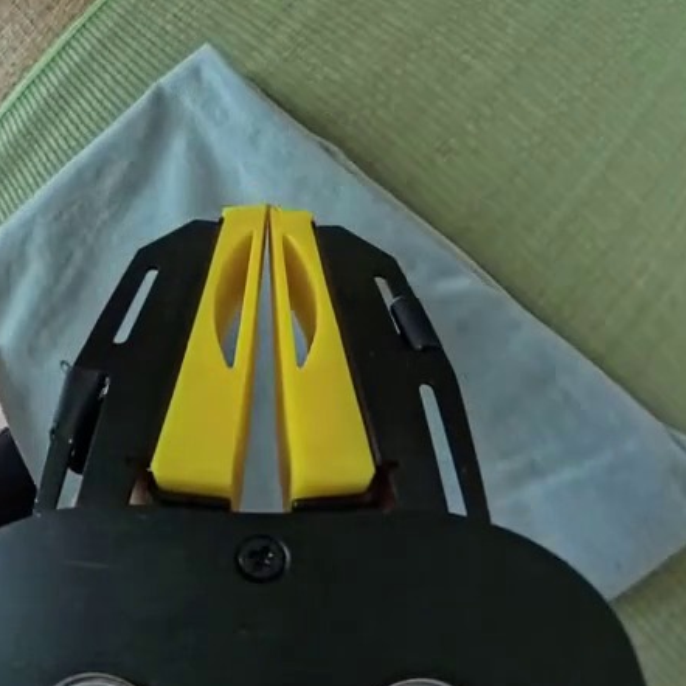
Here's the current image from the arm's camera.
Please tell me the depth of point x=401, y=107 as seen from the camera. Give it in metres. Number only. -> 0.309
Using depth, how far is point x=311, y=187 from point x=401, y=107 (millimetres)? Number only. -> 101
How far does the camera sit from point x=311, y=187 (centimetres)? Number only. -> 29.9
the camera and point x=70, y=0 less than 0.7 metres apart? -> Yes
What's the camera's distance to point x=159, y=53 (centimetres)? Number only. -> 33.5
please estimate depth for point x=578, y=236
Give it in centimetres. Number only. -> 29.7
